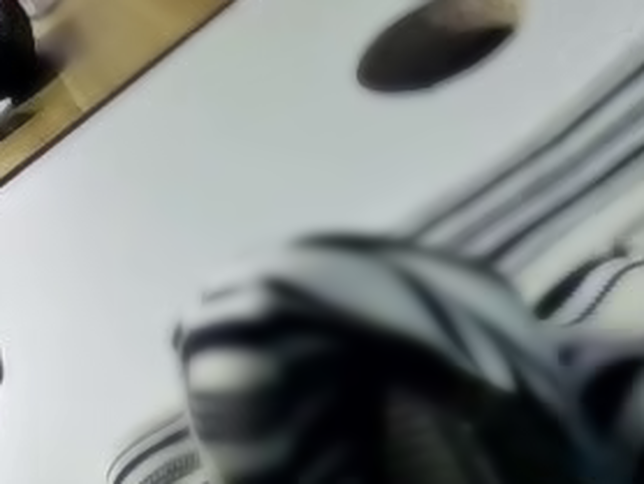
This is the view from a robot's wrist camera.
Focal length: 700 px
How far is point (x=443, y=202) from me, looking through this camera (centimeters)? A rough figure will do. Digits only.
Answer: 19
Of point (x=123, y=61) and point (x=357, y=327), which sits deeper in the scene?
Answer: point (x=123, y=61)
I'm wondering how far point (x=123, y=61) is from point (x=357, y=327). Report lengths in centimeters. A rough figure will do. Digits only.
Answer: 32
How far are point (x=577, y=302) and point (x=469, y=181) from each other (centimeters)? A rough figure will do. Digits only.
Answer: 5
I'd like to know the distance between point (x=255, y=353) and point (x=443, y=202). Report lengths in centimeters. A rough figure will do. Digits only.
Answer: 11
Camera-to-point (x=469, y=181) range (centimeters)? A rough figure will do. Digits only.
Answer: 19
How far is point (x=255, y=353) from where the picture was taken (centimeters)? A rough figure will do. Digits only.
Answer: 8
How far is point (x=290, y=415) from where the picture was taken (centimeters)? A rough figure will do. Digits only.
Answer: 8
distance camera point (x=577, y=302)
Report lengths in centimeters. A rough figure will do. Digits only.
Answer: 15
